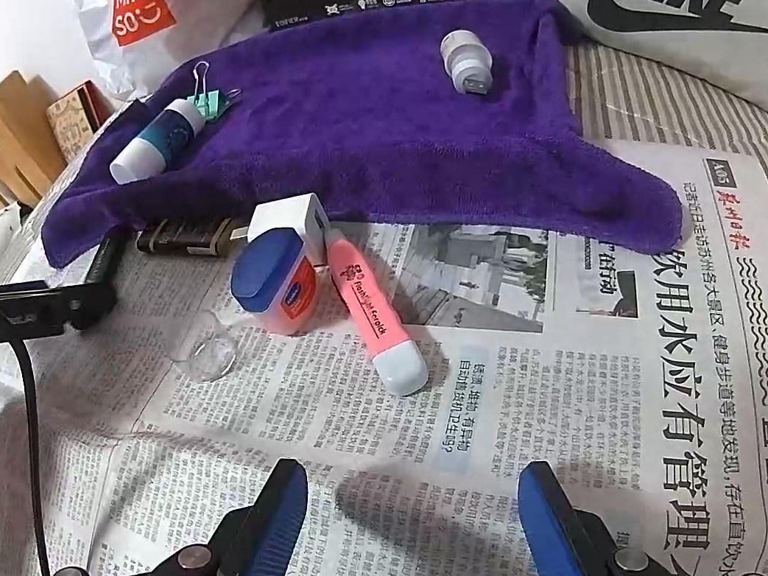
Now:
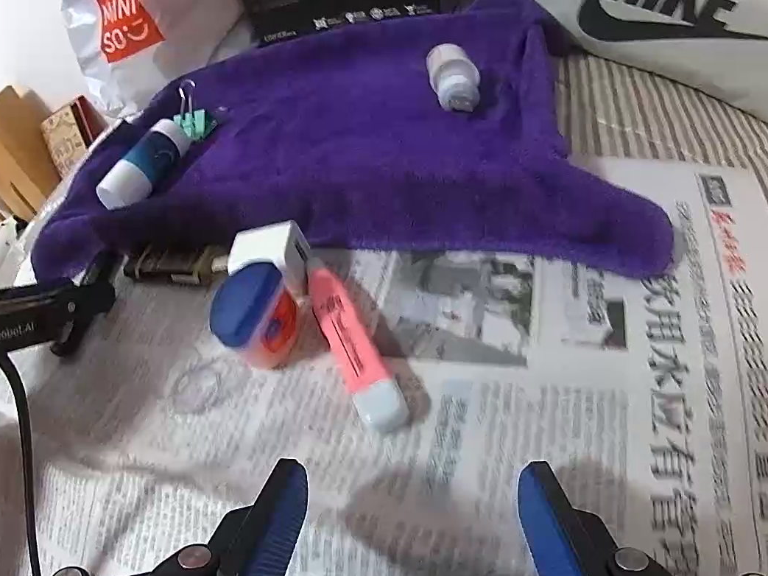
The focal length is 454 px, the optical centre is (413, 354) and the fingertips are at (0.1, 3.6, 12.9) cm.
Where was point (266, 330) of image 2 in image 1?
[286, 296]
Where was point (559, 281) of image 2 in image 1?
[573, 254]
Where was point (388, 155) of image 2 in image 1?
[404, 133]
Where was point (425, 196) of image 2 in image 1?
[443, 171]
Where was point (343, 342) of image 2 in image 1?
[363, 307]
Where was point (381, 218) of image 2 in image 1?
[399, 192]
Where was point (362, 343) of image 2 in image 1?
[382, 309]
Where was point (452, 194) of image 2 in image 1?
[468, 169]
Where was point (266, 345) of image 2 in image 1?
[286, 311]
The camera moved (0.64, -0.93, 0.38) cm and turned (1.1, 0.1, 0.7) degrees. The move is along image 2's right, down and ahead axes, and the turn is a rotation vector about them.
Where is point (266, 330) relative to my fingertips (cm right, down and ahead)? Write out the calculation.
Match in image 1: (286, 296)
Lens distortion: small
Corrected for the turn = (286, 296) rotated by (-1.1, -0.1, -0.7) degrees = (285, 306)
Parallax in y = 306 - 330 = -24 px
Pixels from centre = 306 - 354 = -48 px
Depth = (focal length * move down - pixels from centre * move ahead) / parallax = (454 * (-0.93) - (-48) * 0.38) / (-24) = (-422.22 - (-18.24)) / (-24) = -403.98 / (-24) = 16.8 cm
Right of the camera ~ -5.7 cm
Down from the camera ~ -0.9 cm
From the fingertips = (right, down, depth) - fingertips = (-5.7, -0.9, 16.8) - (0.1, 3.6, 12.9) = (-5.8, -4.5, 3.9) cm
Between the fingers? no
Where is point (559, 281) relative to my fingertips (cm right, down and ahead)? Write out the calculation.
Match in image 1: (573, 254)
Lens distortion: too large to triangulate
Depth ~ 17.1 cm
Right of the camera ~ 5.8 cm
Down from the camera ~ -2.9 cm
From the fingertips = (right, down, depth) - fingertips = (5.8, -2.9, 17.1) - (0.1, 3.6, 12.9) = (5.7, -6.5, 4.2) cm
Between the fingers? no
